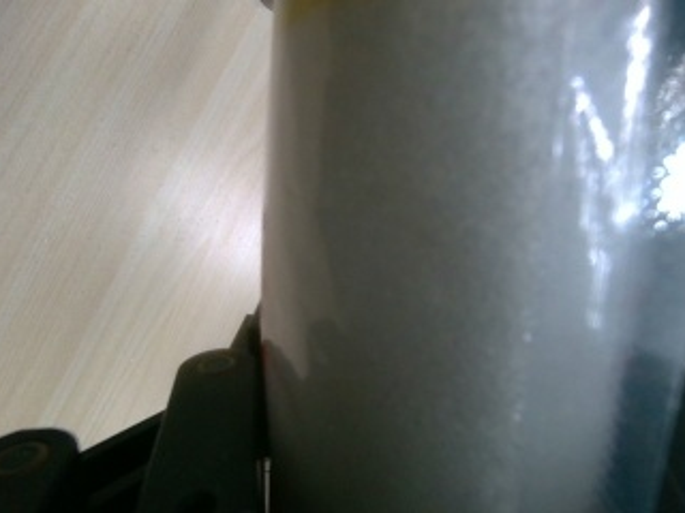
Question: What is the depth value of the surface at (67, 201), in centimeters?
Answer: Approximately 19 centimeters

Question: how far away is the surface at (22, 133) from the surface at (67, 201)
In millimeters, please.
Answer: Approximately 35 millimeters

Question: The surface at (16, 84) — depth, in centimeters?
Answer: Approximately 16 centimeters

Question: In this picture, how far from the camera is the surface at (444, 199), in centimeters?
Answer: Approximately 5 centimeters

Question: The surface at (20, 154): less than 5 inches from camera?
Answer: No

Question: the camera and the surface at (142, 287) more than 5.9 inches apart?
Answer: Yes

